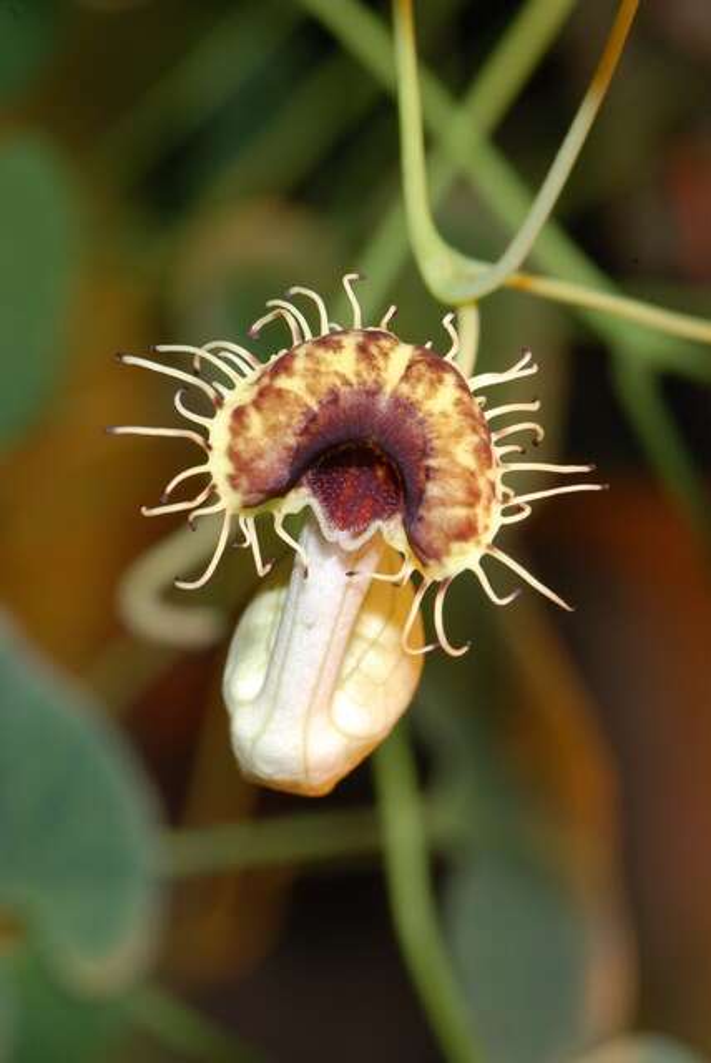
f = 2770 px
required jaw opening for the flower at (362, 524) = 0.03 m
